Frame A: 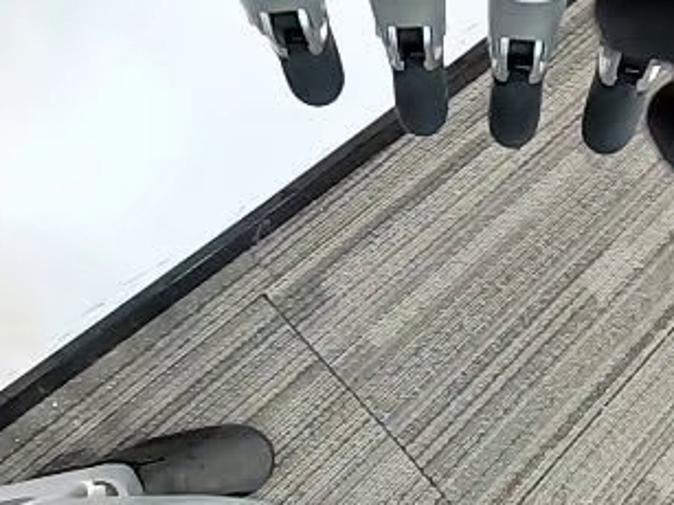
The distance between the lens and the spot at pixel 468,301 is sixty-four centimetres.
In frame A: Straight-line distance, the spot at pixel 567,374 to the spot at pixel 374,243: twenty-three centimetres.
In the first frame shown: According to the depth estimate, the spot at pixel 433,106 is eighteen centimetres from the camera.
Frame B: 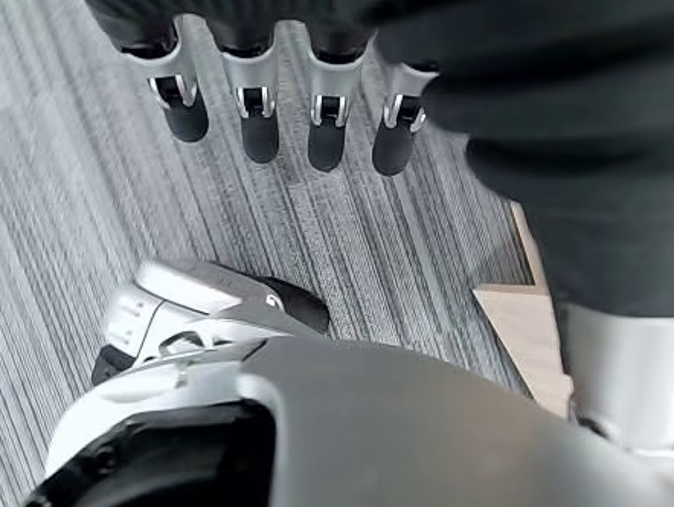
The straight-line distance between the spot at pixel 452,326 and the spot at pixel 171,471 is sixty centimetres.
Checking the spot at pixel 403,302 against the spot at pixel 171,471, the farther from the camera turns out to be the spot at pixel 403,302.
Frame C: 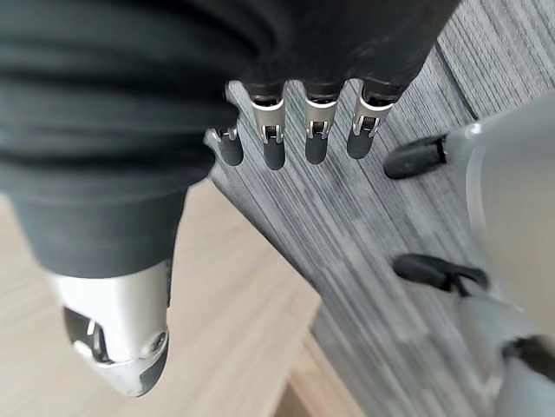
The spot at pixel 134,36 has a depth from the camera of four centimetres.
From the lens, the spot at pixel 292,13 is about five centimetres away.
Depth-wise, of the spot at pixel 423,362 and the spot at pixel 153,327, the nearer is the spot at pixel 153,327.
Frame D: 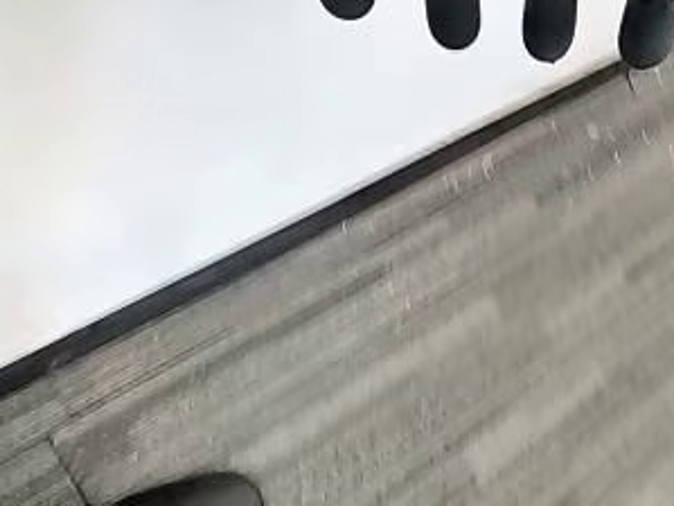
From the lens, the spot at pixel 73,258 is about forty-six centimetres away.
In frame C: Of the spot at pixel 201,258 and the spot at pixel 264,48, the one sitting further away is the spot at pixel 201,258.
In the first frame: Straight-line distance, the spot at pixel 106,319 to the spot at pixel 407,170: twenty-nine centimetres.
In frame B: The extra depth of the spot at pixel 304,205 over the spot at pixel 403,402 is fifty-three centimetres.
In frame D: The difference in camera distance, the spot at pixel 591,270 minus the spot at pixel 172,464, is nine centimetres.
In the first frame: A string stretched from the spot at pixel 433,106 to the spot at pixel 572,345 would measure fifty-three centimetres.
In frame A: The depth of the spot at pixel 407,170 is sixty-six centimetres.
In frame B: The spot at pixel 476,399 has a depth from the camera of eight centimetres.
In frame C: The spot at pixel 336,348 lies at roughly seventy-four centimetres from the camera.
